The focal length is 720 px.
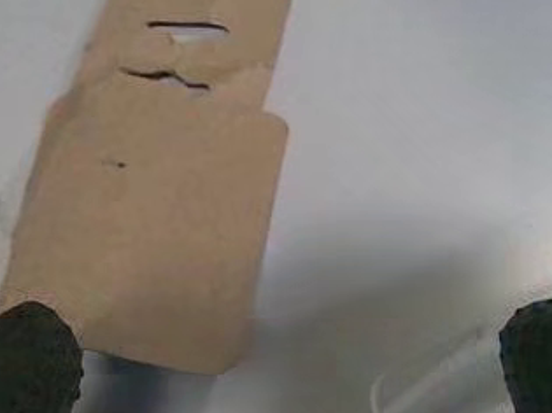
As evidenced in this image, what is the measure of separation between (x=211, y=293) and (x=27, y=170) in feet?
0.20

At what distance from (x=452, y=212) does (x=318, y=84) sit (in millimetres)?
52

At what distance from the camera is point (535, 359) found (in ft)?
0.29

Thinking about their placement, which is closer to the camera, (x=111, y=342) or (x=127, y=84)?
(x=111, y=342)

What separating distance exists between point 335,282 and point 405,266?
0.052ft

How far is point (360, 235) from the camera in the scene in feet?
0.54

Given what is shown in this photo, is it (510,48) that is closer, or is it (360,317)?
(360,317)

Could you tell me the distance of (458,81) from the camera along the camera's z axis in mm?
187

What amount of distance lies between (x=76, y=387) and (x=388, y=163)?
101 mm

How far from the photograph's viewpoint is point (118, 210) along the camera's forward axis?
0.17 metres

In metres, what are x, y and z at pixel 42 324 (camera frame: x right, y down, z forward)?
(-0.031, 0.016, 0.091)

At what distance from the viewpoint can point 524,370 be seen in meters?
0.09

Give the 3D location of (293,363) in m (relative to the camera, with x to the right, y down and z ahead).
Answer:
(0.004, 0.033, 0.146)

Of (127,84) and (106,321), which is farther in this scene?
(127,84)

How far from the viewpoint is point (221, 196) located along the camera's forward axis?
171mm

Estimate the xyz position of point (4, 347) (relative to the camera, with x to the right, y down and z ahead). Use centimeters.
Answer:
(-3.3, 1.7, 8.2)

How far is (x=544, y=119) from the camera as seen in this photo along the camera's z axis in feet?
0.59

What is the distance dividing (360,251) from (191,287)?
0.04 m

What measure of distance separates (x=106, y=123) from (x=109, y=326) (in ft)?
0.20

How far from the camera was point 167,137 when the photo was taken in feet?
0.60

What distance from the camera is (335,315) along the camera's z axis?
152 mm
